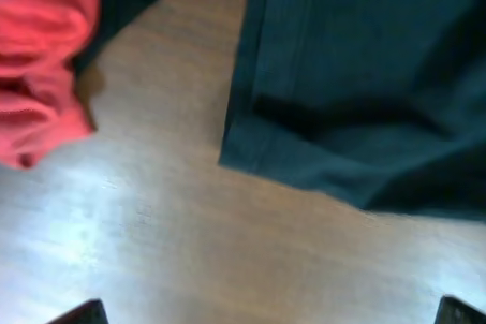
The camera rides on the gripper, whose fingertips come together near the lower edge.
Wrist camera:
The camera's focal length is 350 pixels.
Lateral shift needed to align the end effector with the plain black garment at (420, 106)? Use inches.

Right by 3in.

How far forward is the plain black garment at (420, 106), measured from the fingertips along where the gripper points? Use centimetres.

12cm.

